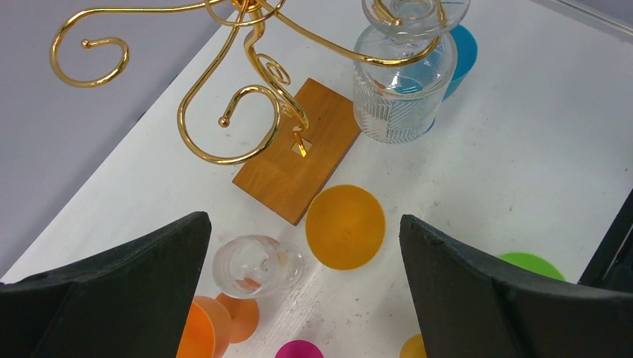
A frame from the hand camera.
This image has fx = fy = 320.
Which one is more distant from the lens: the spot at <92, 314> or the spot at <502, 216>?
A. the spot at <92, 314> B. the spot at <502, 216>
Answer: B.
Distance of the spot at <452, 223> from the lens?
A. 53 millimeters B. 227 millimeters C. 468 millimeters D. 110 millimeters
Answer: C.
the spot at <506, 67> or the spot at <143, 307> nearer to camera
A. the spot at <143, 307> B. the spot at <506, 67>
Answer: A.
